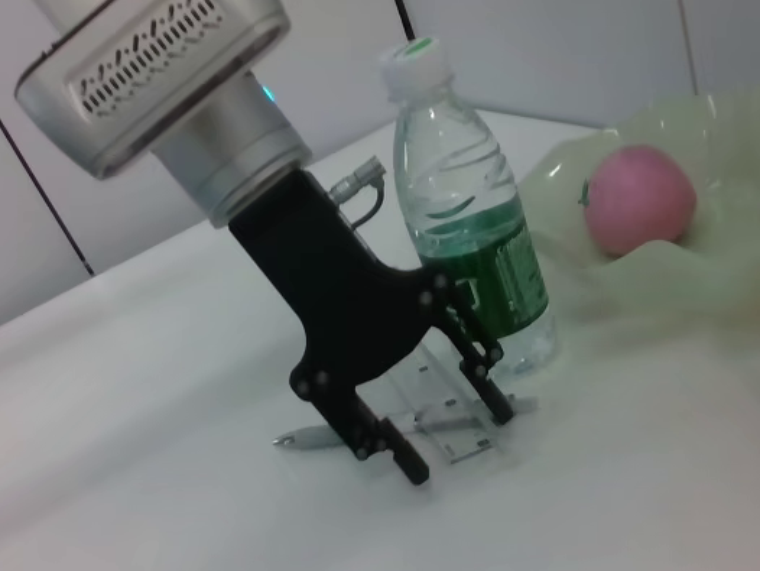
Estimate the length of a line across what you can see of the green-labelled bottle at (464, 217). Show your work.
True span ≈ 17.7 cm
Edges: (410, 40), (511, 369)
Apparent span = √((511 - 410)² + (369 - 40)²) = 344 px
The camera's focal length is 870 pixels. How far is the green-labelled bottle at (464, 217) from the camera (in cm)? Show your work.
Distance = focal length · true span / apparent span = 870 · 17.7 / 344 = 44.8 cm
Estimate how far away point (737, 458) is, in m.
0.376
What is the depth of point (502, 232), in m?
0.435
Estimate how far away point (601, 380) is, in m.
0.452
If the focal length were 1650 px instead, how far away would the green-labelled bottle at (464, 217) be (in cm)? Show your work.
Distance = focal length · true span / apparent span = 1650 · 17.7 / 344 = 84.9 cm
